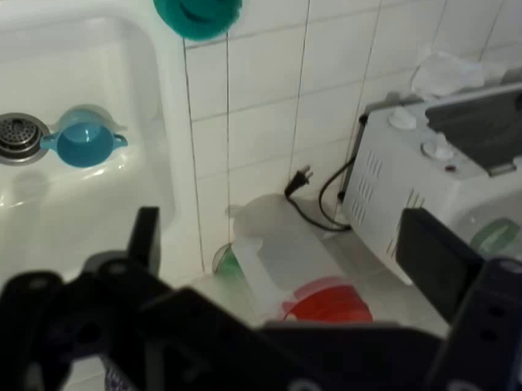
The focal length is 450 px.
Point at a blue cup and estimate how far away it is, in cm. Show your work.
Position in the image: (83, 143)
Opposite edges: (60, 120), (102, 161)
Apparent size = √((102 - 60)² + (161 - 120)²) = 59 px
Actual size ≈ 9.9 cm
Depth = focal length · actual size / apparent size = 450 · 9.9 / 59 = 75.5 cm
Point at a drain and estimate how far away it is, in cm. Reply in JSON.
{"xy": [13, 133], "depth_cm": 76.8}
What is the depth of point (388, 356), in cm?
8.7
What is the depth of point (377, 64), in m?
0.680
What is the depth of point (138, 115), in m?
0.782
